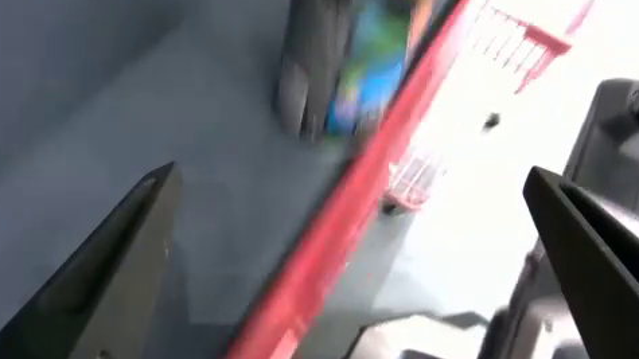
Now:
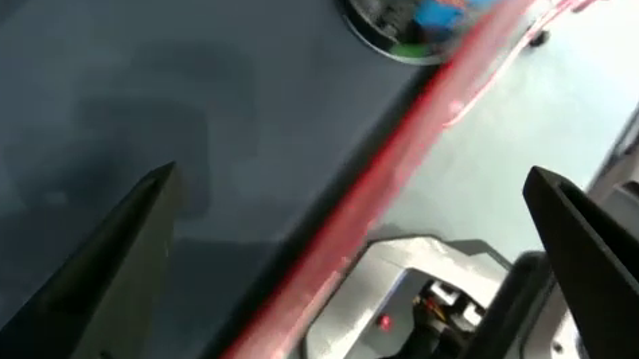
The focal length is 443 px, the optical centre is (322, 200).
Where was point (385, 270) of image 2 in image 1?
[382, 355]
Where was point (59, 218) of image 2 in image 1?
hidden
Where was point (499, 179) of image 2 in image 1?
[483, 251]
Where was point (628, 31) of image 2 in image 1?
[572, 105]
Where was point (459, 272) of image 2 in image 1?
[457, 347]
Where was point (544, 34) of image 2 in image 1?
[495, 116]
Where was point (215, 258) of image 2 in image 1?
[192, 315]
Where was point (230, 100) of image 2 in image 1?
[197, 193]
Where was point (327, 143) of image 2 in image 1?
[275, 216]
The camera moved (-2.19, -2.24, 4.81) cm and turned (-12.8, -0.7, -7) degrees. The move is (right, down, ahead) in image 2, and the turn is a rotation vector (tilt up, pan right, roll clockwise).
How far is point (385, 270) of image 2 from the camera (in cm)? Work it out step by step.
In image 1: (382, 355)
Lens distortion: small
With the camera's turn undone = (382, 355) rotated by (12.8, 0.7, 7) degrees = (372, 257)
Parallax in x = 372 - 385 = -13 px
Pixels from centre = 372 - 322 = 50 px
Depth = (focal length * move right - pixels from centre * move ahead) / parallax = (443 * (-2.19) - 50 * 4.81) / (-13) = (-970.17 - 240.5) / (-13) = -1210.67 / (-13) = 93.1 cm
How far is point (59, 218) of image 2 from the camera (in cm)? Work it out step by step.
In image 1: hidden, so can't triangulate
Depth by eye: about 15.9 cm
